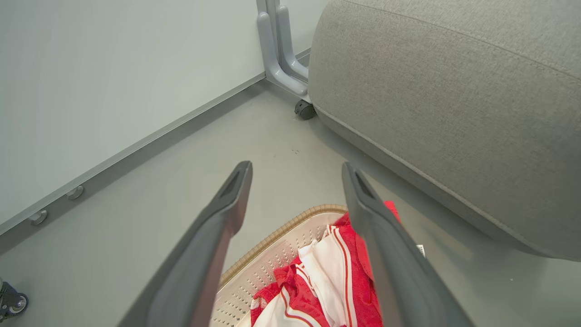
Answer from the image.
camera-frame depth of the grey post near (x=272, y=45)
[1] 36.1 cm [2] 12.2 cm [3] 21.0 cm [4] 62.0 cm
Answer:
4
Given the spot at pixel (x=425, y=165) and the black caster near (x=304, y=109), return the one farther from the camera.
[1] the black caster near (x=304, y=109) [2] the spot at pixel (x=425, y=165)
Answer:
1
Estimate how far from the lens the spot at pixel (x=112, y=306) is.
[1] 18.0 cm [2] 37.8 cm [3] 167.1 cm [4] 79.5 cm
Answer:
2
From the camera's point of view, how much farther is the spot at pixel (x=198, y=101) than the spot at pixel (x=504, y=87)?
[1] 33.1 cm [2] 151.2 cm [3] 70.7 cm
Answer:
1
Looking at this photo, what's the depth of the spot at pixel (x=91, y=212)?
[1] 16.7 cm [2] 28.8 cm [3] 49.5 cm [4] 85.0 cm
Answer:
3
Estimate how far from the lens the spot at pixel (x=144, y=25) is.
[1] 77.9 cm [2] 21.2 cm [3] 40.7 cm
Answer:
3
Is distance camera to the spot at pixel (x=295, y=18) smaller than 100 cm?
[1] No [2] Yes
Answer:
2
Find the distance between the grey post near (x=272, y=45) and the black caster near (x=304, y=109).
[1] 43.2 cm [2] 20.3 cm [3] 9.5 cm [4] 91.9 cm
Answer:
2
